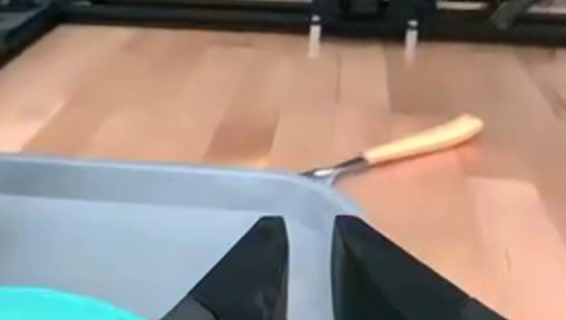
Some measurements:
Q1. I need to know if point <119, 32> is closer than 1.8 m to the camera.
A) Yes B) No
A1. A)

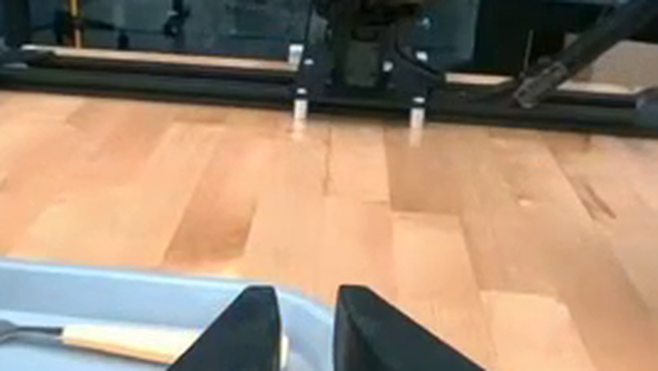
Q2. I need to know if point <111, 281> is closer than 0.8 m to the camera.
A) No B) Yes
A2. B)

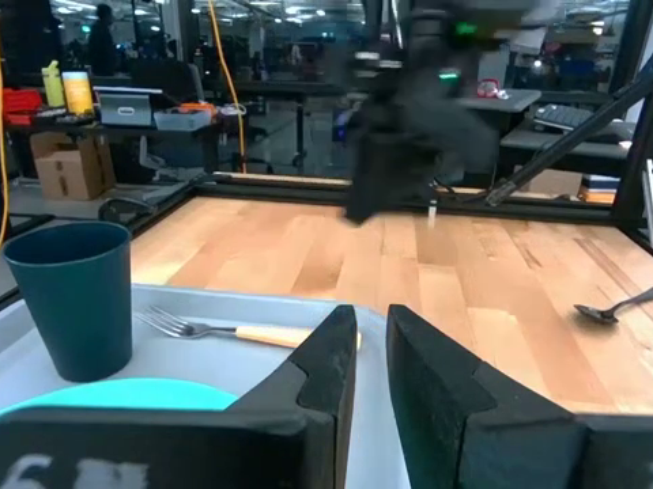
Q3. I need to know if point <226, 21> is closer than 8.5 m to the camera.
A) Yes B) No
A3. A)

